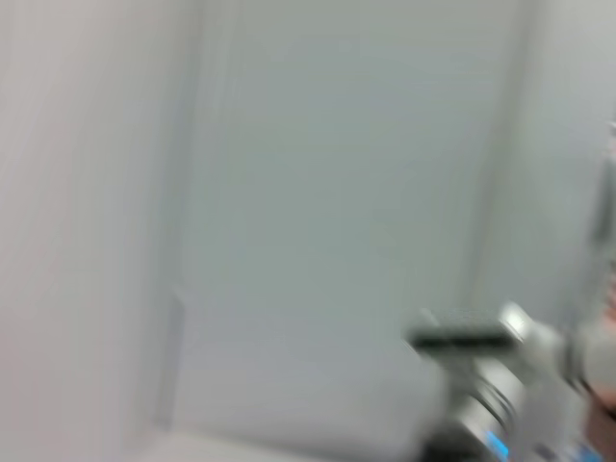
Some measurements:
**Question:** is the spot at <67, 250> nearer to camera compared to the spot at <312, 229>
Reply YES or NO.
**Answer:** YES

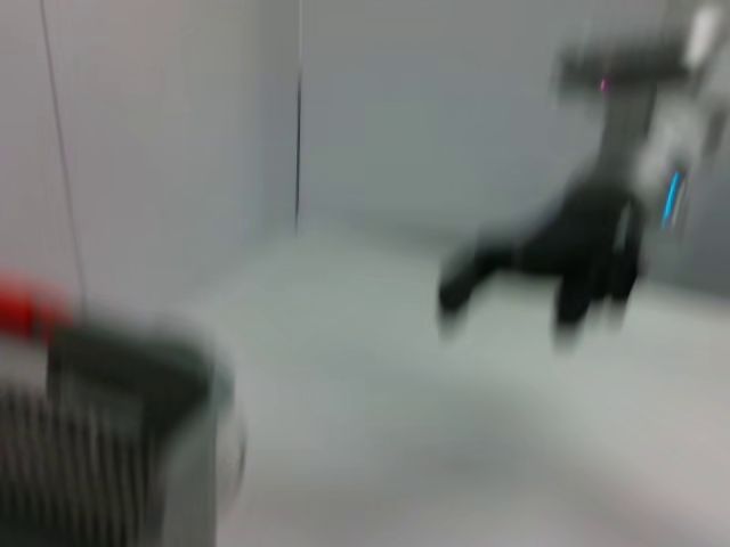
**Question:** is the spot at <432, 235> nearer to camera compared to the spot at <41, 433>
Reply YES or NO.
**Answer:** NO

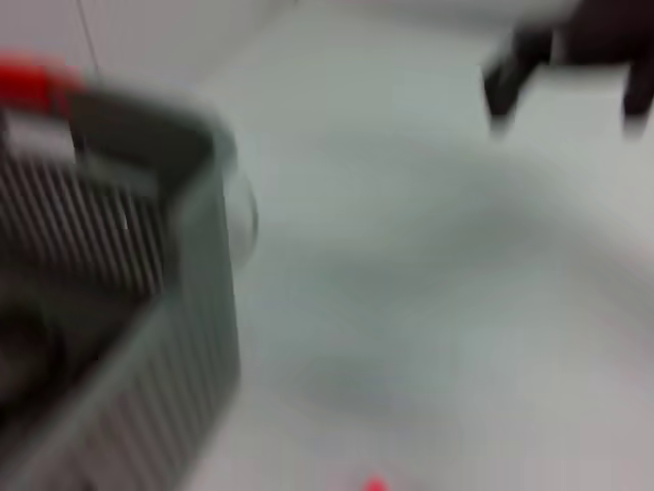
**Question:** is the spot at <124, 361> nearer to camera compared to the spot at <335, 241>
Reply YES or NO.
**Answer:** YES

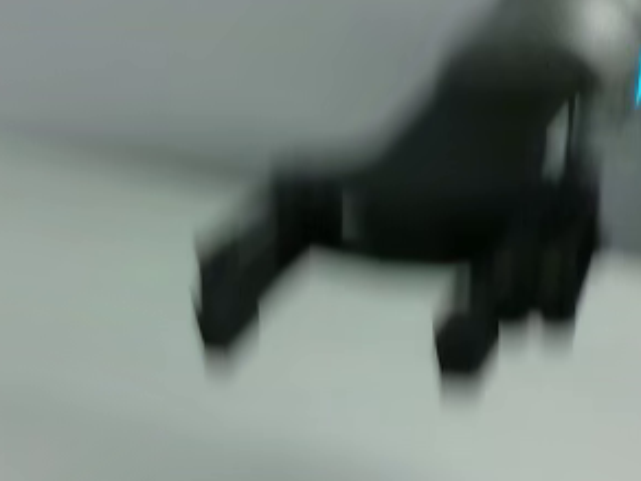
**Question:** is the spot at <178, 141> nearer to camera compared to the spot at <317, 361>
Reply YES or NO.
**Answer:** NO

